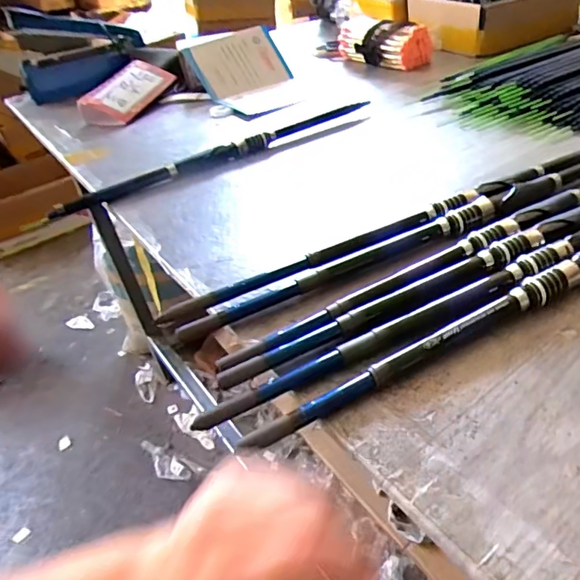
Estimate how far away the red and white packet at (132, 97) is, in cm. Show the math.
Edges: (87, 123), (163, 69)
True size ≈ 19.7 cm
Size in pixels = √((163 − 87)² + (123 − 69)²) = 93 px
Focal length ≈ 510 px
Depth = focal length × true size ÷ size in pixels = 510 × 19.7 ÷ 93 = 108.0 cm
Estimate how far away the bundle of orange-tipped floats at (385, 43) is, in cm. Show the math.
Edges: (337, 36), (432, 50)
True size ≈ 22.8 cm
Size in pixels = √((432 − 337)² + (50 − 36)²) = 96 px
Depth = focal length × true size ÷ size in pixels = 510 × 22.8 ÷ 96 = 121.1 cm
